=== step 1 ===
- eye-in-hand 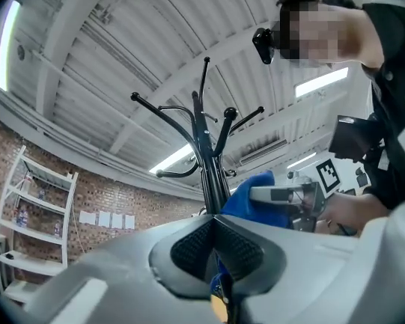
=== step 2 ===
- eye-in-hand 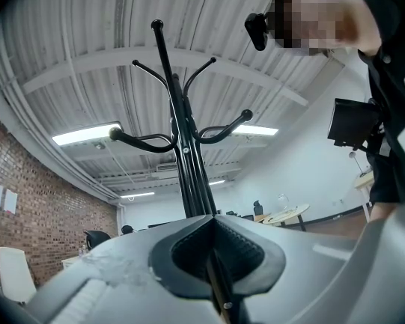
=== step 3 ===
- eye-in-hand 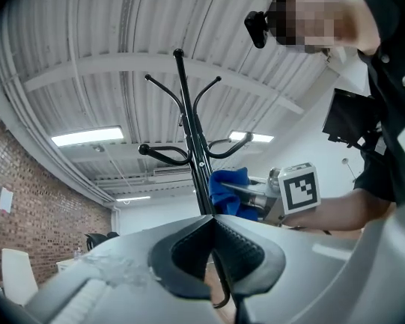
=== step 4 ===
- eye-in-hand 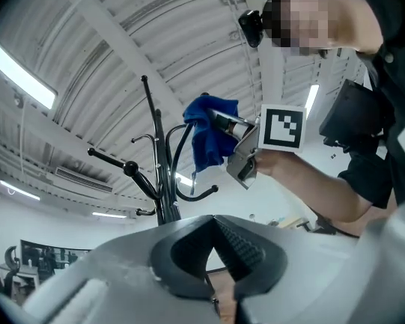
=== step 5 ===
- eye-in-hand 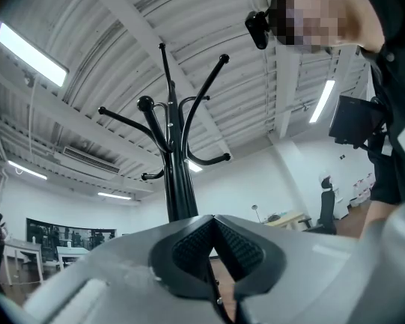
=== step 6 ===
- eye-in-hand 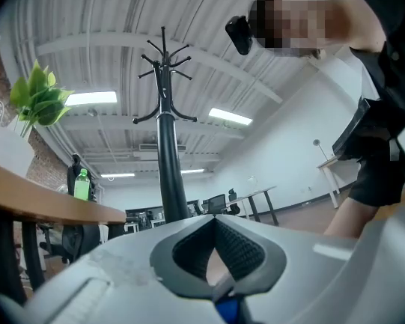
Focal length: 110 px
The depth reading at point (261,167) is 9.9 feet.
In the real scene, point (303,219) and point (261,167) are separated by 5.8 feet, point to point.
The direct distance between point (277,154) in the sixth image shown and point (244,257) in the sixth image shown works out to 10.7 feet.
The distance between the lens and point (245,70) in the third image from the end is 4.8 feet.
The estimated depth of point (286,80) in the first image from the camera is 4.7 feet.
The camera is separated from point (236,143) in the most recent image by 12.5 feet.
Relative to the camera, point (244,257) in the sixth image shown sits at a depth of 0.2 feet.
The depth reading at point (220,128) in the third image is 8.4 feet.
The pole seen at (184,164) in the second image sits 0.6 feet from the camera.
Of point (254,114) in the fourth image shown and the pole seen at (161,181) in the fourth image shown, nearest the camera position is the pole seen at (161,181) in the fourth image shown.
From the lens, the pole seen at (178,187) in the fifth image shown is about 0.6 feet away.
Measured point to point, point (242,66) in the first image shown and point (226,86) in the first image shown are 1.3 feet apart.
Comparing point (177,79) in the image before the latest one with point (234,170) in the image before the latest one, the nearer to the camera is point (177,79) in the image before the latest one.
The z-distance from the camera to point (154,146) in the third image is 7.9 feet.
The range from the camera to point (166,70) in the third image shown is 3.6 feet.
